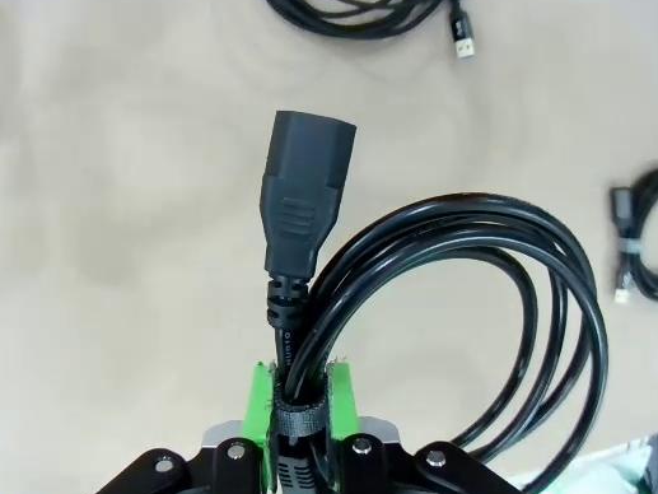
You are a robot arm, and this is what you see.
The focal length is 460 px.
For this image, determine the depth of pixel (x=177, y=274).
Pixel (x=177, y=274) has a depth from the camera of 31.4 cm.
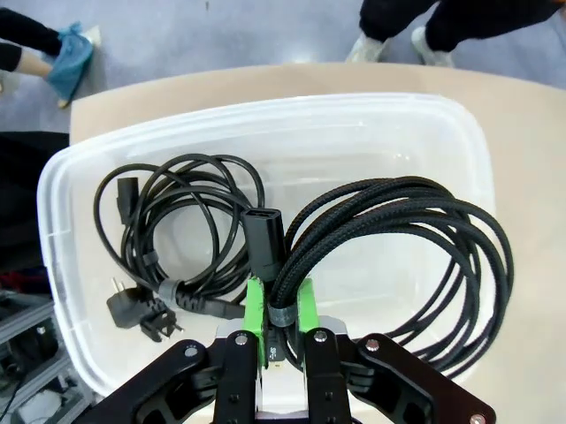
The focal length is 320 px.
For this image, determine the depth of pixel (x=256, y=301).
Pixel (x=256, y=301) has a depth from the camera of 12.9 cm.
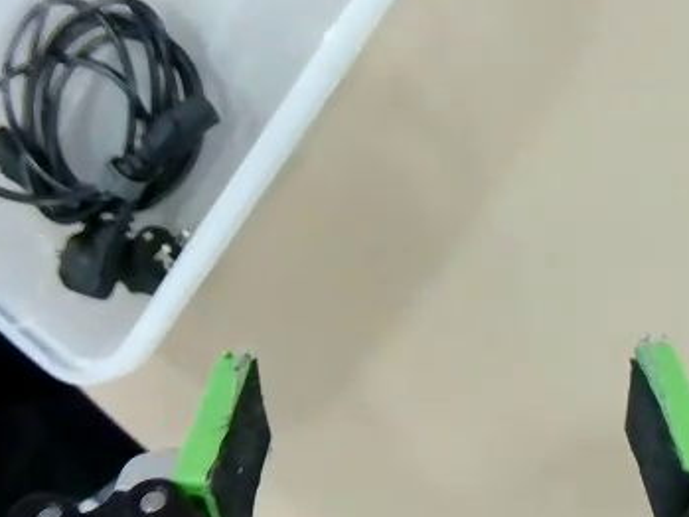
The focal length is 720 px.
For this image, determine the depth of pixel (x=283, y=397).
Pixel (x=283, y=397) has a depth from the camera of 44.9 cm.
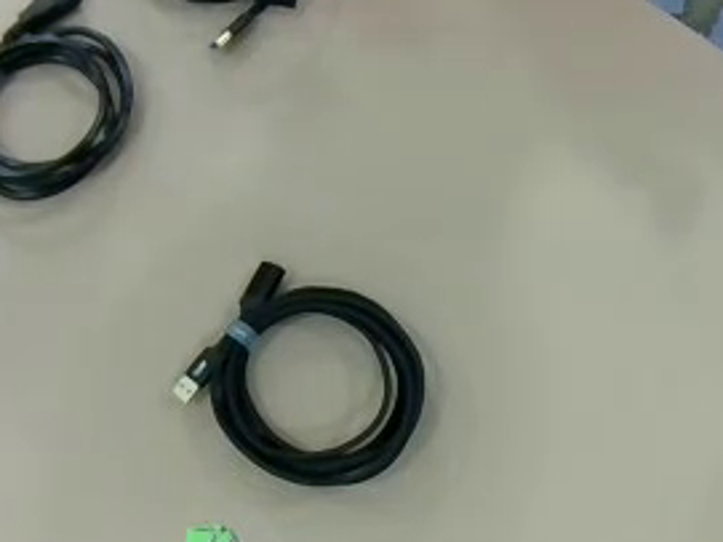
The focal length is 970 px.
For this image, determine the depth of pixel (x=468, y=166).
Pixel (x=468, y=166) has a depth from the camera of 61.9 cm.
